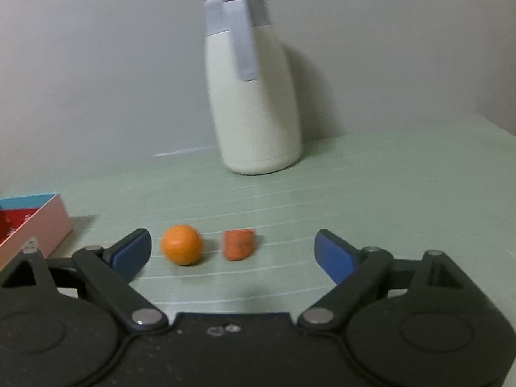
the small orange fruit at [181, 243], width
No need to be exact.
about 4cm
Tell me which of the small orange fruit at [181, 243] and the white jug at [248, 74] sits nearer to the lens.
the small orange fruit
